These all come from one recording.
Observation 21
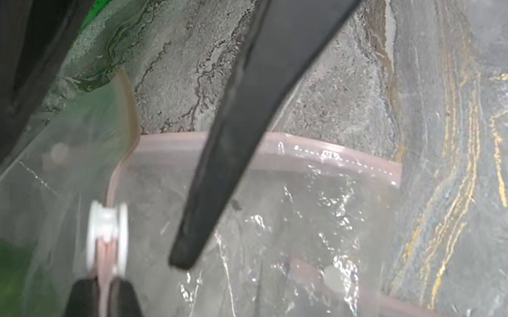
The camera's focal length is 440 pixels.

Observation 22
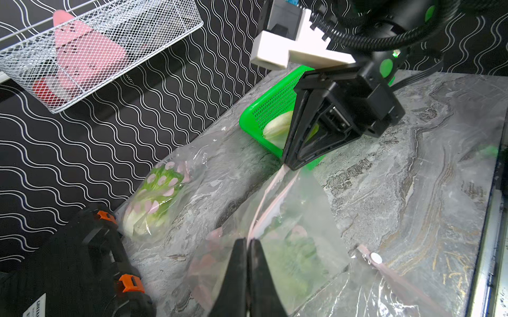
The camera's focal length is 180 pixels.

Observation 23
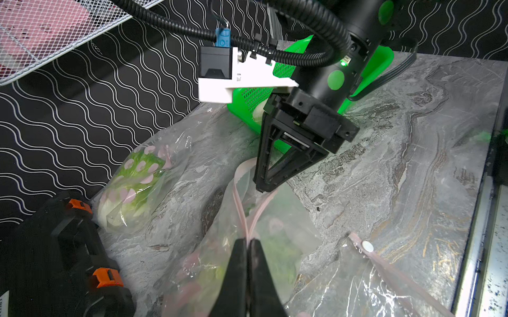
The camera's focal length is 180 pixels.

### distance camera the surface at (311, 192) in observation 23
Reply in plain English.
The surface at (311, 192) in observation 23 appears at a camera distance of 36.4 centimeters.

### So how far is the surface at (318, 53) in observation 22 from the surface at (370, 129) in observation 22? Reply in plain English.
The distance from the surface at (318, 53) in observation 22 to the surface at (370, 129) in observation 22 is 9.1 centimeters.

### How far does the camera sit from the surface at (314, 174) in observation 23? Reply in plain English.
Measured from the camera, the surface at (314, 174) in observation 23 is 38.6 centimeters away.

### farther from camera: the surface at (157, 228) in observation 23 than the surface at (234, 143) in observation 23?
no

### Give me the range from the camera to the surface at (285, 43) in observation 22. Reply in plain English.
The surface at (285, 43) in observation 22 lies at roughly 16.2 centimeters from the camera.

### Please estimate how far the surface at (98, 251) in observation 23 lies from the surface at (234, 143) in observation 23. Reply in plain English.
The 3D distance between the surface at (98, 251) in observation 23 and the surface at (234, 143) in observation 23 comes to 35.7 centimeters.

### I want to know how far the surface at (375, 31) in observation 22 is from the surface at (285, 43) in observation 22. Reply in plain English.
Taking depth into account, the surface at (375, 31) in observation 22 and the surface at (285, 43) in observation 22 are 9.4 centimeters apart.

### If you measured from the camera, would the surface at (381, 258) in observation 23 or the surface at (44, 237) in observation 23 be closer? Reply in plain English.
Of the surface at (44, 237) in observation 23 and the surface at (381, 258) in observation 23, the one nearer the lens is the surface at (381, 258) in observation 23.

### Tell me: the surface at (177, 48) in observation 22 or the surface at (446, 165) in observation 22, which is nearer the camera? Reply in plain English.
When the surface at (177, 48) in observation 22 and the surface at (446, 165) in observation 22 are compared by distance to the camera, the closer is the surface at (446, 165) in observation 22.

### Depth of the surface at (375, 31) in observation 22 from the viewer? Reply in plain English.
Along the camera's viewing axis, the surface at (375, 31) in observation 22 is 17.5 centimeters out.

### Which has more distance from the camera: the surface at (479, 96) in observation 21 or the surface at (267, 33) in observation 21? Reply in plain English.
Of the two, the surface at (267, 33) in observation 21 and the surface at (479, 96) in observation 21, the farther is the surface at (479, 96) in observation 21.

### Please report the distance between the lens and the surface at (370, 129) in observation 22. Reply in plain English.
The depth of the surface at (370, 129) in observation 22 is 18.6 centimeters.

